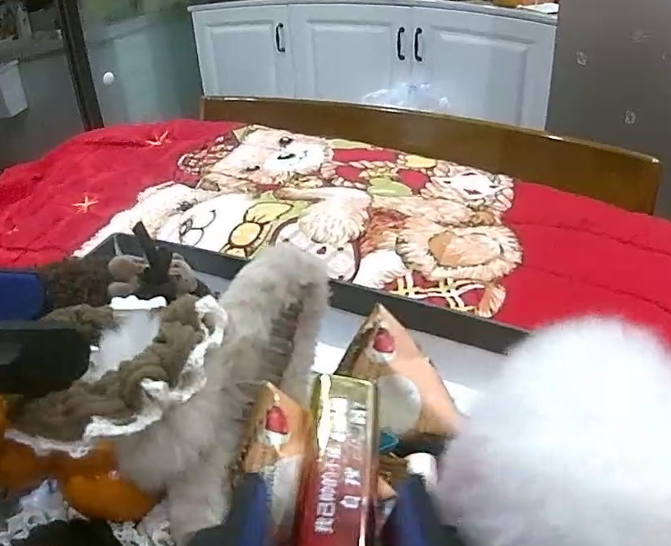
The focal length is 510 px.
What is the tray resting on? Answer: A red quilted cloth.
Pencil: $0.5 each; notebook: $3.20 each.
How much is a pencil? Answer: A pencil costs $0.5.
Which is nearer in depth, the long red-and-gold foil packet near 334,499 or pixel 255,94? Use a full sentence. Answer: Looking at the long red-and-gold foil packet near 334,499 and pixel 255,94, what sits nearer the lens is the long red-and-gold foil packet near 334,499.
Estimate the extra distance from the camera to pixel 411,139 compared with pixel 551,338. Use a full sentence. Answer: The depth offset of pixel 411,139 relative to pixel 551,338 is 431 millimeters.
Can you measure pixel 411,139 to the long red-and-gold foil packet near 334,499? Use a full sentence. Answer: distance from pixel 411,139 to the long red-and-gold foil packet near 334,499 is roughly 457 millimeters
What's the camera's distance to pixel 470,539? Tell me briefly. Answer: The z-distance from the camera to pixel 470,539 is 78 millimeters.
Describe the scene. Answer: A dark-edged tray holds fluffy items, orange triangular packets and a red and gold packet, which is between the gripper's jaws. Behind it is a red cloth printed with teddy bears. White cabinets with dark handles stand in the background.
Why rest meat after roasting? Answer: Resting helps the meat hold on to its juices when it is cut.
